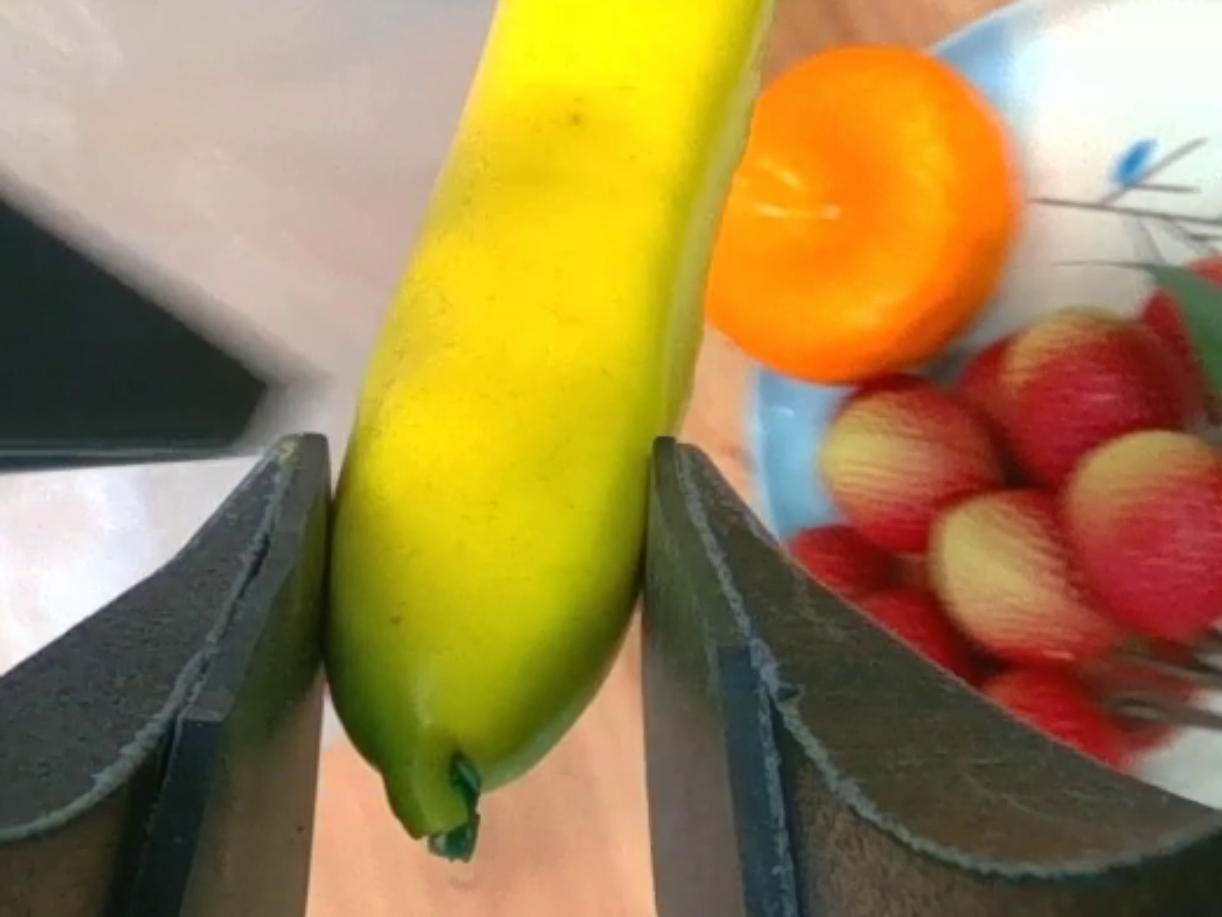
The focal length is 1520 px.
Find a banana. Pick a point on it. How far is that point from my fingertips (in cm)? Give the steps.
Where the fingertips would meet: pixel (494, 492), depth ≈ 14.9 cm
Banana: pixel (537, 346), depth ≈ 14.6 cm
Forward = object depth - fingertip depth = 14.6 - 14.9 = -0.3 cm
Right of the fingertips ≈ 0.4 cm
Down from the fingertips ≈ -1.4 cm
Distance = √(forward² + right² + down²) = √((-0.3)² + 0.4² + (-1.4)²) = 1.5 cm
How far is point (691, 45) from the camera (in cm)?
17.0
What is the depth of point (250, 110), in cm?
32.9
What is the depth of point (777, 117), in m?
0.374
